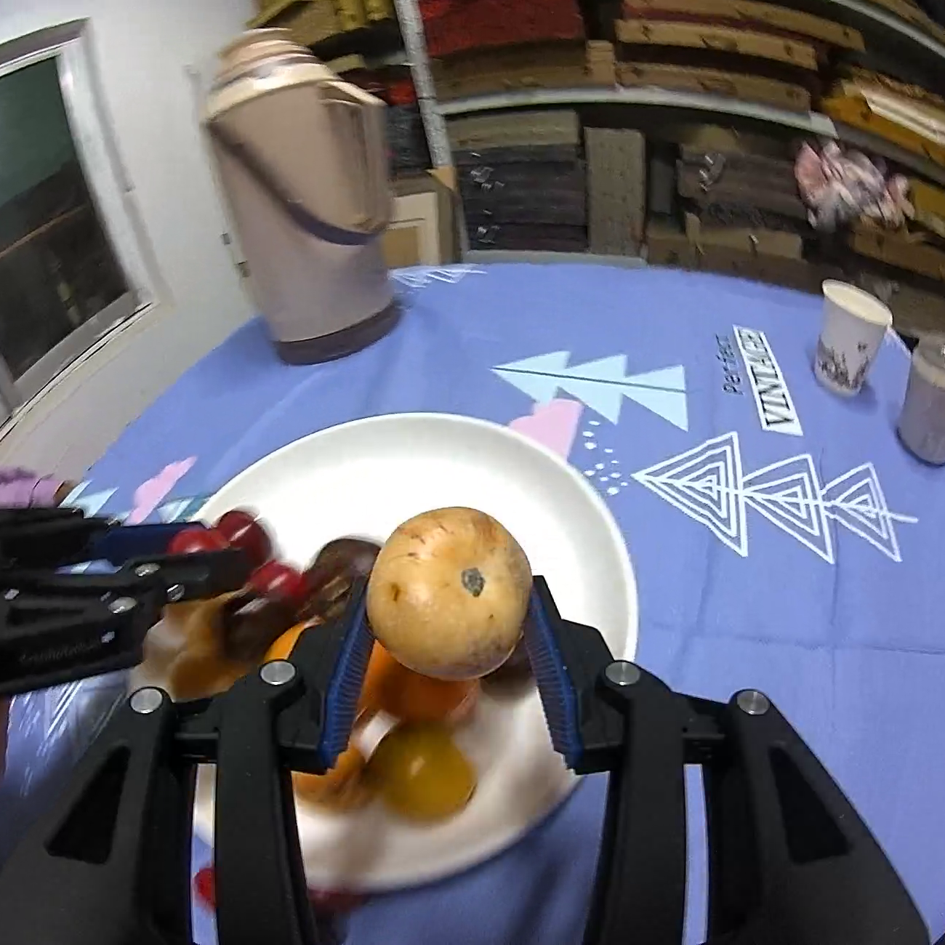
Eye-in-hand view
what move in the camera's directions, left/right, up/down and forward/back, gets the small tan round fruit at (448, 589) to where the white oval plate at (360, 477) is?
left 5.6 cm; up 2.6 cm; forward 18.4 cm
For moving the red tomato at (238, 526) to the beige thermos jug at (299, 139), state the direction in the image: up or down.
up
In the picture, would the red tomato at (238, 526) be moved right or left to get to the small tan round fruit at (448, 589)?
right
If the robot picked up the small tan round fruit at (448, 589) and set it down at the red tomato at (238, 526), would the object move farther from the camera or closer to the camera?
farther
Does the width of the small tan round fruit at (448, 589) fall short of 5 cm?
yes
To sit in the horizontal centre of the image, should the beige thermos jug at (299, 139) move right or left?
right
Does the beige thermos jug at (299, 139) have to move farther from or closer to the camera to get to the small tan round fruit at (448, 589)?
closer
